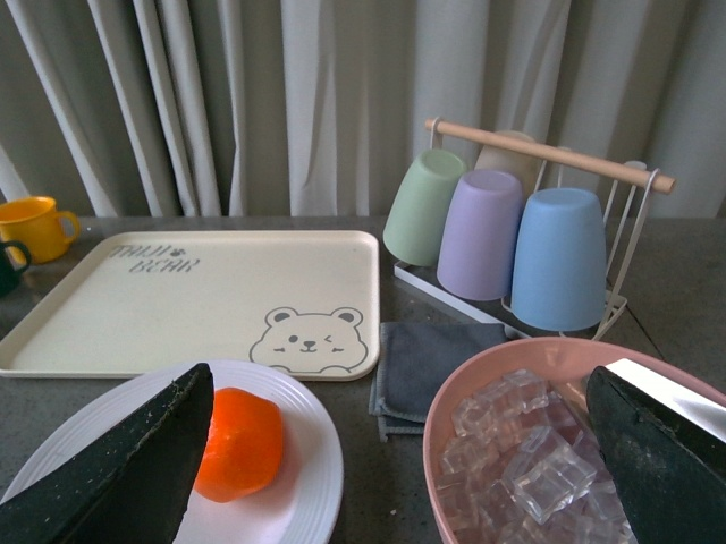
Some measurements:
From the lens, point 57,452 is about 0.321 m away.
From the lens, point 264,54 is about 0.578 m away.
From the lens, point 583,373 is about 0.312 m away.
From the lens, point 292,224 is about 0.677 m away.
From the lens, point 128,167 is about 0.682 m away.
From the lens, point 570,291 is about 0.363 m away.
